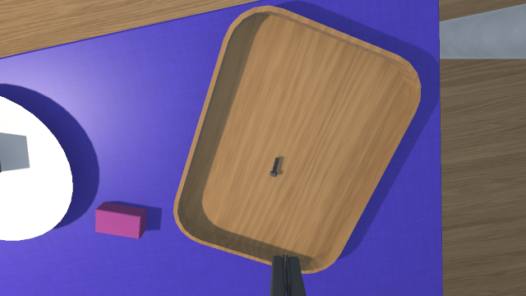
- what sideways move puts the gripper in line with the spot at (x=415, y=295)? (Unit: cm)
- For the spot at (x=415, y=295): 19.6 centimeters to the right.
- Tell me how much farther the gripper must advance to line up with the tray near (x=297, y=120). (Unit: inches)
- Around 7.3 inches to go.
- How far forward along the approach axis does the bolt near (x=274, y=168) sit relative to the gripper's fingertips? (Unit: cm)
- About 18.0 centimeters, forward only.
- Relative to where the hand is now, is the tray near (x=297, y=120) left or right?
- My answer: right.
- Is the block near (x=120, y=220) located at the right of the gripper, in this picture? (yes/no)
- No.
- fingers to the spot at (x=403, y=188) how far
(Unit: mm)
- It's 252 millimeters.
